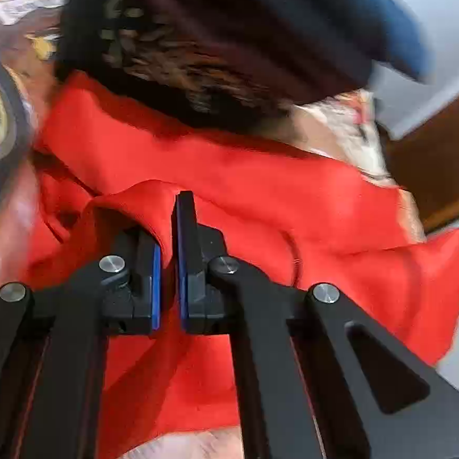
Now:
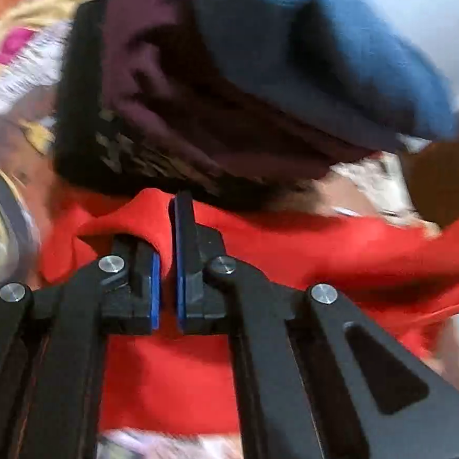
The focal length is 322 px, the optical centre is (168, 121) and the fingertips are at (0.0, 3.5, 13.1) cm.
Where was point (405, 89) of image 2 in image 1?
[380, 14]
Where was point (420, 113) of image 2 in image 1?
[394, 37]
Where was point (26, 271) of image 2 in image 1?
[22, 151]
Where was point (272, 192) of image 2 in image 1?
[257, 114]
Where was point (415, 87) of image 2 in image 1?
[389, 15]
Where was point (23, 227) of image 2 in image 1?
[23, 114]
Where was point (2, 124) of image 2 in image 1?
[8, 33]
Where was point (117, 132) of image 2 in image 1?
[121, 27]
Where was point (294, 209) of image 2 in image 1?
[277, 140]
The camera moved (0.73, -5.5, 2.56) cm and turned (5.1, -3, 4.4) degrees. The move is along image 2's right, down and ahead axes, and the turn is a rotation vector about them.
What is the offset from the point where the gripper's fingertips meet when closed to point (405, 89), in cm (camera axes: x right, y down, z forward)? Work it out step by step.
Match in image 1: (380, 14)
Lens distortion: too large to triangulate
Depth ~ 14.0 cm
Right of the camera ~ 13.0 cm
Down from the camera ~ -1.8 cm
Offset = (right, down, depth) - fingertips = (13.0, -1.8, 14.0) - (0.0, 3.5, 13.1) = (13.0, -5.3, 0.9) cm
If I closed now, would that point be between the fingertips? no
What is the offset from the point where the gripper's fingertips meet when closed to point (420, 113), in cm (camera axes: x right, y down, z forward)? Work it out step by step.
Match in image 1: (394, 37)
Lens distortion: too large to triangulate
Depth ~ 15.5 cm
Right of the camera ~ 15.6 cm
Down from the camera ~ -0.5 cm
Offset = (right, down, depth) - fingertips = (15.6, -0.5, 15.5) - (0.0, 3.5, 13.1) = (15.6, -4.0, 2.4) cm
If I closed now, would that point be between the fingertips? no
